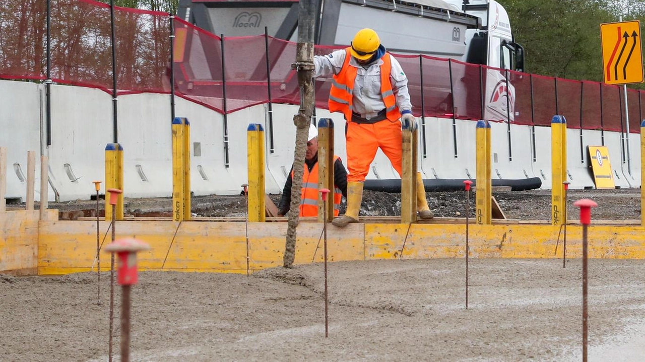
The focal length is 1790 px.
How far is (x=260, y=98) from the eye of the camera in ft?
101

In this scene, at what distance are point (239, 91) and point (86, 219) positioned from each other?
1242cm

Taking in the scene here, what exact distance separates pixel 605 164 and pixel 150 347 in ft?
128

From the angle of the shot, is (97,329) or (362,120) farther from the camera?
(362,120)

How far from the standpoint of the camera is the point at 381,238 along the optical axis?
1661 cm

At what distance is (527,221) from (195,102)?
40.4 ft

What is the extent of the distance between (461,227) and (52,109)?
9.16 metres

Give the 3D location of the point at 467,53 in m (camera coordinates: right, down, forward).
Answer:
(3.41, -2.99, 42.06)

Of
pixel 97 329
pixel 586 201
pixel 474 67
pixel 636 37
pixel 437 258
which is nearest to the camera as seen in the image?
pixel 586 201

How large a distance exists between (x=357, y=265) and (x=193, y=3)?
17.0m

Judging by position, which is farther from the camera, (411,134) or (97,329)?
(411,134)

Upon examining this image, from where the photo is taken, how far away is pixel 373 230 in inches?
656

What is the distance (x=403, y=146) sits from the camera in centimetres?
1702

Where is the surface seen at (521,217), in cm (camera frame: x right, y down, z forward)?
(315, 58, 2842)

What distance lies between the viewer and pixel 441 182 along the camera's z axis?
3653cm

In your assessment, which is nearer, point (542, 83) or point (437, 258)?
point (437, 258)

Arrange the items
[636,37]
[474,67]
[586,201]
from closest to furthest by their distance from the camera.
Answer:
[586,201]
[636,37]
[474,67]

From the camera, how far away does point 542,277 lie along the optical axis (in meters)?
14.0

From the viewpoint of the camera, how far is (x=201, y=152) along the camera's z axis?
2831cm

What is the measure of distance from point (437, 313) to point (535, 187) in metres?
30.7

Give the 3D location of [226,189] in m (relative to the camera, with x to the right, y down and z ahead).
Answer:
(-1.51, 0.13, 28.14)

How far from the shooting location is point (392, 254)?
54.3ft

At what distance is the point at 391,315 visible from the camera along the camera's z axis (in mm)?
12039
